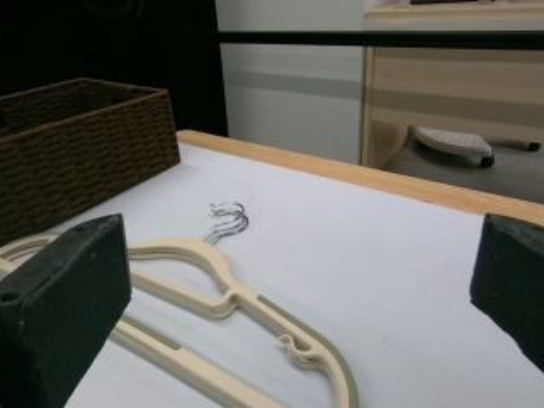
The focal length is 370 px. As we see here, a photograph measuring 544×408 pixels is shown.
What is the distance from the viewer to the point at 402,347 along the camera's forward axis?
28.5cm

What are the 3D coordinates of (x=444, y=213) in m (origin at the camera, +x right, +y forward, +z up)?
(0.202, 0.435, -0.011)

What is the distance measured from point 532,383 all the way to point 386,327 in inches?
3.95

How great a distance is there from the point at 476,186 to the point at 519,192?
16.1 cm

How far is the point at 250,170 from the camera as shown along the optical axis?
574 mm

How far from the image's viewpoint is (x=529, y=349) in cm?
7.7

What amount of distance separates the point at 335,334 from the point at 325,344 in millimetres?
15

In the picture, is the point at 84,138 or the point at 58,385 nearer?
the point at 58,385

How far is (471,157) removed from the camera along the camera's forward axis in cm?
177.9

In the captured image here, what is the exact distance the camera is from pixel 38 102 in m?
0.644

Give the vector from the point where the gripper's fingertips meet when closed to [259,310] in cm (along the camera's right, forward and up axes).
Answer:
(-1.8, 21.0, -8.6)

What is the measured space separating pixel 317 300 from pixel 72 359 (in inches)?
11.13

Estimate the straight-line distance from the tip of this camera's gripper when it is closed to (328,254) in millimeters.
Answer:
283

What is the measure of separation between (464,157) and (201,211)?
1.779 meters

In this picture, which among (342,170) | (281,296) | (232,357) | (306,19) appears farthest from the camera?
(306,19)

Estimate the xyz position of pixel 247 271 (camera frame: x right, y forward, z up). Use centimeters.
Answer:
(-2.5, 37.4, -6.8)

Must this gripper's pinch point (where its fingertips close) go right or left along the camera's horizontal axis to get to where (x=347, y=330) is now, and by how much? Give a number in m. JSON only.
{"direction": "right", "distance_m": 0.055}

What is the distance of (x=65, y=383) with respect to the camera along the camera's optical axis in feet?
0.218

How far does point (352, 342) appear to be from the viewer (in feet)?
0.960

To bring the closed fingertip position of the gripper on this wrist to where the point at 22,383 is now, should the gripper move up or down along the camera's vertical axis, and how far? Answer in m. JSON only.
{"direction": "down", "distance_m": 0.023}

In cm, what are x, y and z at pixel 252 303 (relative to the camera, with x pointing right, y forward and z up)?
(-1.7, 32.7, -8.8)

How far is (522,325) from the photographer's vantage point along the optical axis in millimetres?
78

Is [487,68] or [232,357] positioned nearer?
[232,357]

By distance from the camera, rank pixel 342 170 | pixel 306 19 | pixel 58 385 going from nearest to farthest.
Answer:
pixel 58 385 < pixel 342 170 < pixel 306 19

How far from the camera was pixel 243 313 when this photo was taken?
0.326m

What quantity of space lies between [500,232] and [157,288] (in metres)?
0.329

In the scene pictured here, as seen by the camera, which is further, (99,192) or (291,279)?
(99,192)
